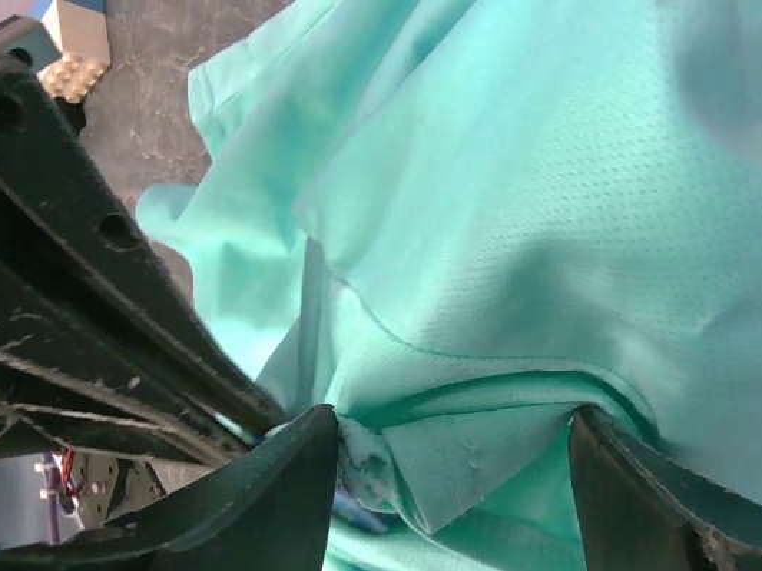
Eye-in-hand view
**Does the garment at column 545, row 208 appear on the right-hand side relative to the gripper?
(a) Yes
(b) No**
(a)

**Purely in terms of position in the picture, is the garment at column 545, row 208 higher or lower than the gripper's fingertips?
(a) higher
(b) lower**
(a)

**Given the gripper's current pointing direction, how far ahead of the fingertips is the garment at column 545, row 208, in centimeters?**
1.7 cm

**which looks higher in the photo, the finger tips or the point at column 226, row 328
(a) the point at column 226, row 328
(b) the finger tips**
(a)

